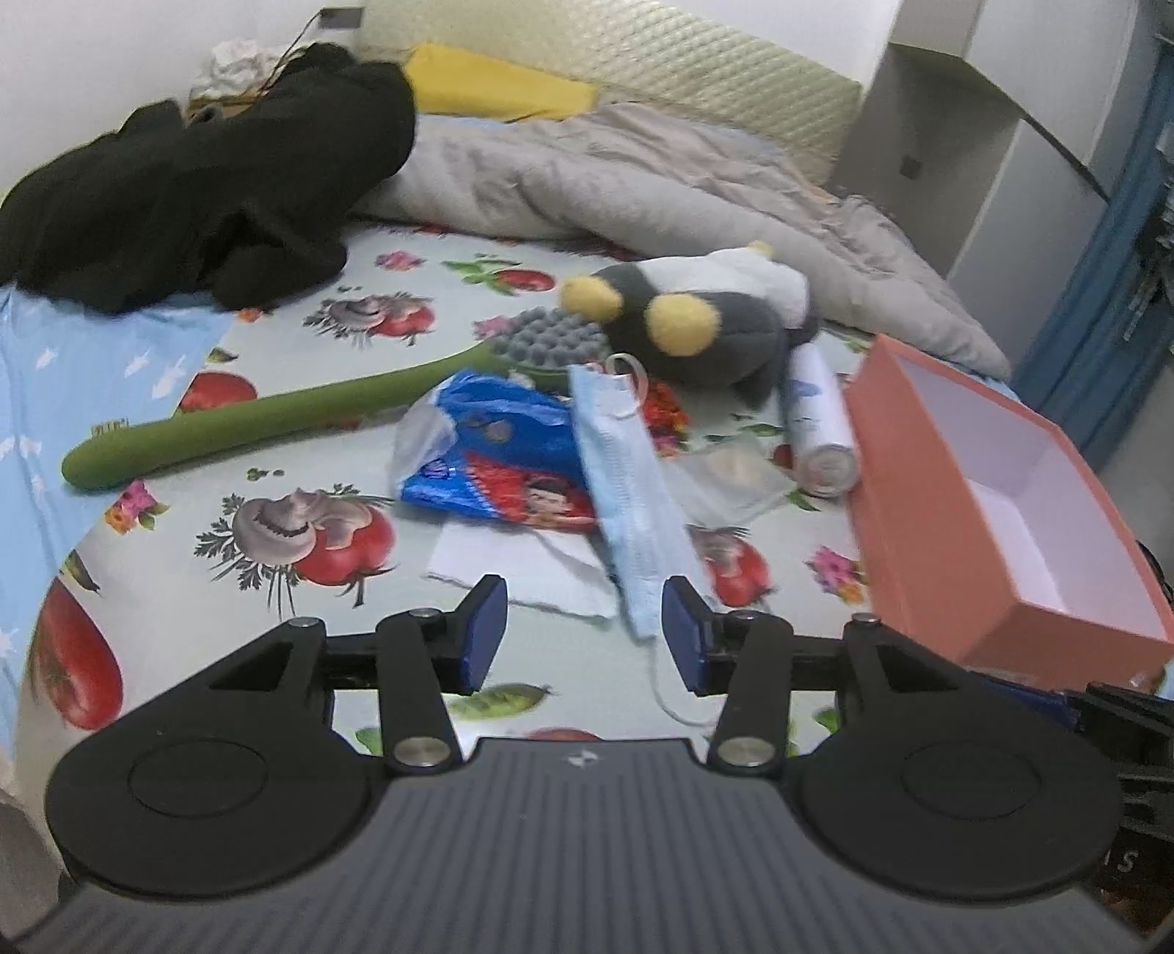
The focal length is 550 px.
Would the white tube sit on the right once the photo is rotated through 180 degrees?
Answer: no
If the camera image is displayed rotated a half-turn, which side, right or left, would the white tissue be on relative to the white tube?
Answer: right
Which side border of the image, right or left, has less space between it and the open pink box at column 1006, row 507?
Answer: right
